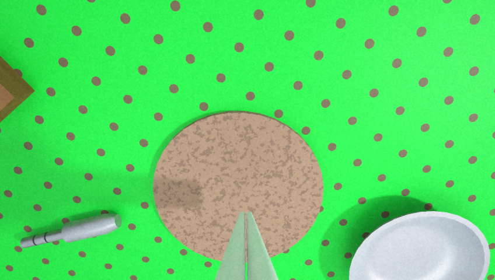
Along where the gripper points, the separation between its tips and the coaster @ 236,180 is 2.9 cm.
